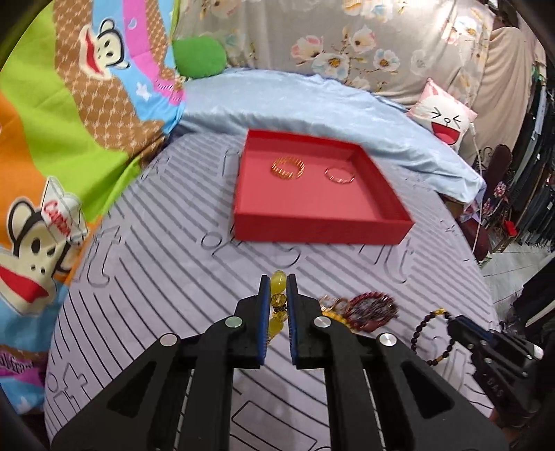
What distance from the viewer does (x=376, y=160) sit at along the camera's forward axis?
48.4 centimetres

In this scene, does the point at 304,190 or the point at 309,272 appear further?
the point at 304,190

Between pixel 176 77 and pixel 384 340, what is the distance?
2.962 feet

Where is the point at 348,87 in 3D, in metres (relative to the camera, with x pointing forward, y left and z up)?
(0.992, -0.407, 0.790)

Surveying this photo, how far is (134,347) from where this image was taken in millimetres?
150

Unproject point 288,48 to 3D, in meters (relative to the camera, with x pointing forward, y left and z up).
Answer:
(0.894, -0.064, 0.997)

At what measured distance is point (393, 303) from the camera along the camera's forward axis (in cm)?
21.9

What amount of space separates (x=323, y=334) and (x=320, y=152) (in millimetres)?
410

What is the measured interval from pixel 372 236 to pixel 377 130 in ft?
1.617

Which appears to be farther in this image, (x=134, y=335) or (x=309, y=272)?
(x=309, y=272)

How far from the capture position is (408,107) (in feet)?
3.289

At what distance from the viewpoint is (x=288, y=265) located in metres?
0.247

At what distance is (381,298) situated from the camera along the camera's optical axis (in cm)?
22.2

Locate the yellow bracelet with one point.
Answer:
(278, 305)

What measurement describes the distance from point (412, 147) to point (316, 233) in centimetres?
55.3

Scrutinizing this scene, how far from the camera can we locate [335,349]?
63mm

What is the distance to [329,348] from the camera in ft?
0.220

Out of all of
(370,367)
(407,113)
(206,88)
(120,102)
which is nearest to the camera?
(370,367)
